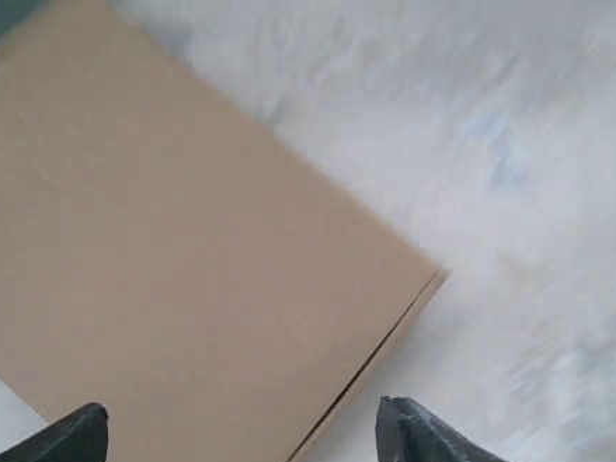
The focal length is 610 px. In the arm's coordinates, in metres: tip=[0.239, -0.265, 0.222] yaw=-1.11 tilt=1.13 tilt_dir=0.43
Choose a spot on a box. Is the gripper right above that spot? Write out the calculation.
Box: pixel (156, 271)
Where the gripper would land: (244, 444)
Gap right in the picture ≈ -0.045 m
Gap up in the picture ≈ 0.083 m
Picture right, in the arm's axes = (cos(yaw), sin(yaw)) = (cos(-1.11), sin(-1.11)) = (0.445, -0.896)
Picture up, in the arm's axes = (-sin(yaw), cos(yaw)) = (0.896, 0.445)
Move = gap right × picture right + gap up × picture up = -0.045 × (0.445, -0.896) + 0.083 × (0.896, 0.445) = (0.054, 0.077) m
Target = tip + move = (0.239, -0.265) + (0.054, 0.077) = (0.293, -0.188) m
Length of the move = √(0.054² + 0.077²) = 0.094 m
Lined up (within 0.02 m)? 0.094 ≥ 0.02, so no
